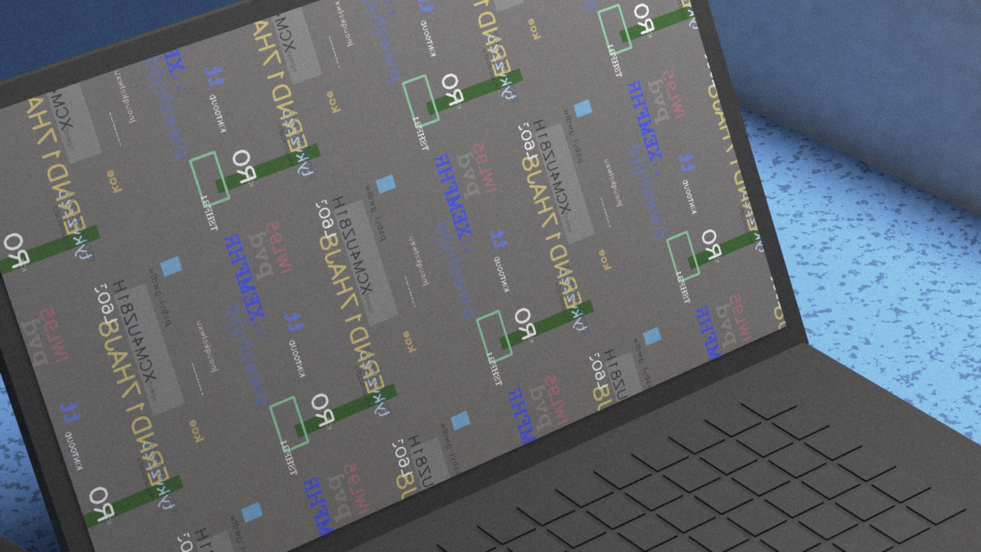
Point (x=800, y=211) — depth?
(a) 63 centimetres
(b) 295 centimetres
(c) 136 centimetres
(c) 136 centimetres
What's the z-distance of point (x=925, y=480) from the camera?
(a) 81 centimetres
(b) 163 centimetres
(c) 115 centimetres
(d) 231 centimetres
(c) 115 centimetres
Estimate the distance that separates point (x=590, y=536) and point (x=712, y=375).
(a) 6 centimetres
(b) 12 centimetres
(c) 3 centimetres
(d) 26 centimetres
(b) 12 centimetres
